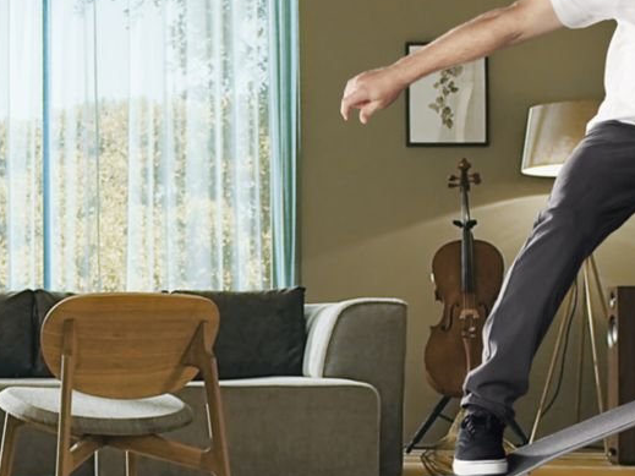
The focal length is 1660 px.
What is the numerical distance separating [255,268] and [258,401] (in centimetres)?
222

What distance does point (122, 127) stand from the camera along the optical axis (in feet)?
25.7

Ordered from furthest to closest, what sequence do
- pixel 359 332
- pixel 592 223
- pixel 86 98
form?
pixel 86 98
pixel 359 332
pixel 592 223

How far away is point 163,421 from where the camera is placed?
4785 millimetres

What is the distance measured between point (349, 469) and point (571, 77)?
3.08 meters

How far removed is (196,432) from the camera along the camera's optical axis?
5778 mm

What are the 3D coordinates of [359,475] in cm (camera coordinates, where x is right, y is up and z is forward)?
(14, -81, 576)

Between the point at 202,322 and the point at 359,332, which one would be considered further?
the point at 359,332

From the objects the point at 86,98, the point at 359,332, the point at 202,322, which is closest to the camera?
the point at 202,322

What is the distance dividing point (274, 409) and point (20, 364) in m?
1.21

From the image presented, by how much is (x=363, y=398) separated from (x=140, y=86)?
8.63ft

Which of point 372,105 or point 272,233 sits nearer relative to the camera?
point 372,105

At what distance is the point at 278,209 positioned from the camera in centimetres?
788

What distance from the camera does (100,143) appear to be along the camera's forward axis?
307 inches

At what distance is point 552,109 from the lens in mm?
7577

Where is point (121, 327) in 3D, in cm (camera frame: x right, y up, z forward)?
(-54, -25, 458)

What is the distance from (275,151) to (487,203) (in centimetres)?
103

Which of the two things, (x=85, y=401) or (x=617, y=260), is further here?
(x=617, y=260)

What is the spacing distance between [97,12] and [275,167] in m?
1.12

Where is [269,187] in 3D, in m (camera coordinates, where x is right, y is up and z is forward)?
(-0.23, 0.24, 7.91)

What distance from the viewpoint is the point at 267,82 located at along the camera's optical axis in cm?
793

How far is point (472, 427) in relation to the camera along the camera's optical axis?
117 inches

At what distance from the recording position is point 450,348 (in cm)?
719
